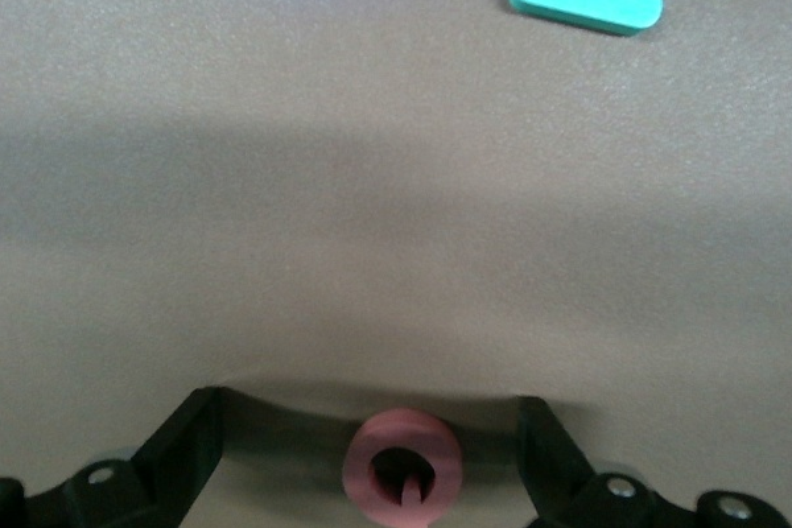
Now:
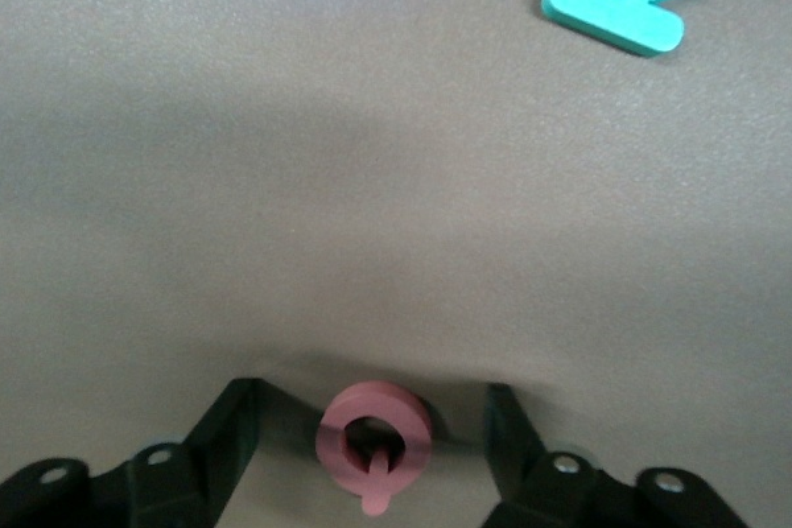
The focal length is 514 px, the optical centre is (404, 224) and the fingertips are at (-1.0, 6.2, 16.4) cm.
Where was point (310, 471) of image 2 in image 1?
[342, 508]
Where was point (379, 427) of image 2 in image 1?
[407, 457]
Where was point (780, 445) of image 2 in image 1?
out of view
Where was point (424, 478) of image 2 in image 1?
[460, 503]
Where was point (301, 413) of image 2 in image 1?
[325, 450]
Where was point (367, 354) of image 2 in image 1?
[383, 380]
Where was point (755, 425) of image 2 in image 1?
out of view
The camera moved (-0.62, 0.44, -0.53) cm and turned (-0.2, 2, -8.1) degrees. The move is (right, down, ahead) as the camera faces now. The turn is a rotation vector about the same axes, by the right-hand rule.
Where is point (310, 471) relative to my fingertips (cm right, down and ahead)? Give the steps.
In image 1: (342, 508)
Lens distortion: small
Without the rotation = (342, 508) rotated by (0.2, -2, 8.1) degrees = (284, 495)
Disparity in x = 284 - 310 = -26 px
Pixels from centre = 284 - 404 = -120 px
Depth = (focal length × move right - pixels from centre × move ahead) / disparity = (514 × (-0.62) - (-120) × (-0.53)) / (-26) = (-318.68 - 63.6) / (-26) = -382.28 / (-26) = 14.7 cm
Right of the camera = (x - centre x) × depth / focal length = (310 - 404) × 14.7 / 514 = -2.7 cm
Down from the camera = (y - centre y) × depth / focal length = (471 - 224) × 14.7 / 514 = 7.1 cm
From the fingertips = (right, down, depth) - fingertips = (-2.7, 7.1, 14.7) - (-1.0, 6.2, 16.4) = (-1.7, 0.9, -1.7) cm
If I closed now, would that point be between the fingertips? yes
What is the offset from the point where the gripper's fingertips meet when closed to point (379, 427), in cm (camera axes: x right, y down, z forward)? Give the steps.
In image 1: (407, 457)
Lens distortion: small
Without the rotation = (407, 457) rotated by (0.2, -2, 8.1) degrees = (356, 452)
Disparity in y = 452 - 427 = 25 px
Pixels from centre = 452 - 224 = 228 px
Depth = (focal length × move down - pixels from centre × move ahead) / disparity = (514 × 0.44 - 228 × (-0.53)) / 25 = (226.16 - (-120.84)) / 25 = 347 / 25 = 13.9 cm
Right of the camera = (x - centre x) × depth / focal length = (379 - 404) × 13.9 / 514 = -0.7 cm
Down from the camera = (y - centre y) × depth / focal length = (427 - 224) × 13.9 / 514 = 5.5 cm
From the fingertips = (right, down, depth) - fingertips = (-0.7, 5.5, 13.9) - (-1.0, 6.2, 16.4) = (0.3, -0.7, -2.5) cm
If I closed now, would that point be between the fingertips? yes
